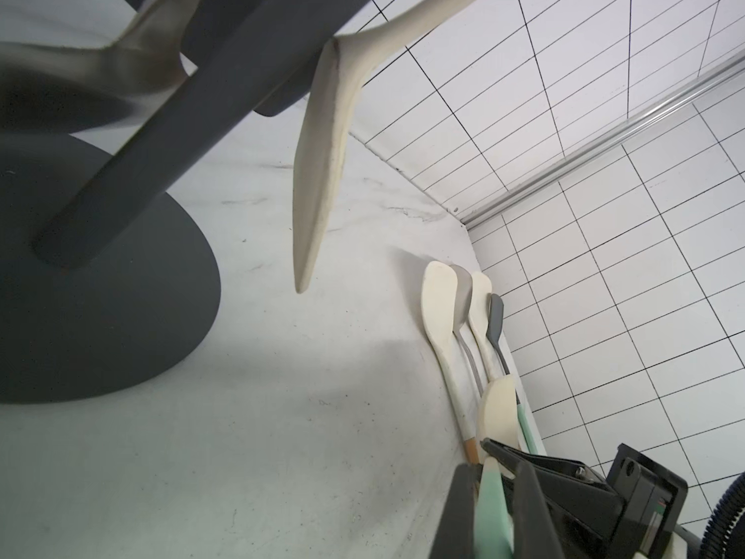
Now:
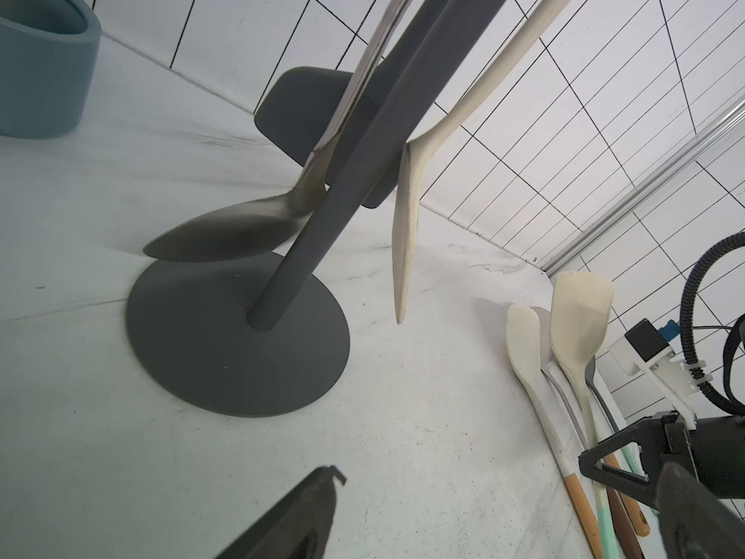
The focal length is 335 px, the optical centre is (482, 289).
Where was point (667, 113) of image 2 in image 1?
[609, 89]
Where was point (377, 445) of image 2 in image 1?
[255, 427]
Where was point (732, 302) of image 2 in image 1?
[626, 285]
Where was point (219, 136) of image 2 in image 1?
out of view
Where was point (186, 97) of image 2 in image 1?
out of view
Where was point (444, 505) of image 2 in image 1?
[337, 487]
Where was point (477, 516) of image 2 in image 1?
[373, 493]
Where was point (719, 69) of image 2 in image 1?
[662, 59]
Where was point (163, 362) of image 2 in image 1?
out of view
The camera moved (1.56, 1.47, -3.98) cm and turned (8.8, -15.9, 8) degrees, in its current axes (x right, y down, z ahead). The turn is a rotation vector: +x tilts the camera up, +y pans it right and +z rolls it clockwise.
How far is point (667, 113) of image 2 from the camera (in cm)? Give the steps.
Same point in image 1: (609, 89)
Lens distortion: small, but non-square pixels can throw off triangulation
Depth ≈ 66.6 cm
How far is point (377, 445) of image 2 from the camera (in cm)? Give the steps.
Same point in image 1: (255, 427)
Lens distortion: small, but non-square pixels can throw off triangulation
Depth ≈ 26.4 cm
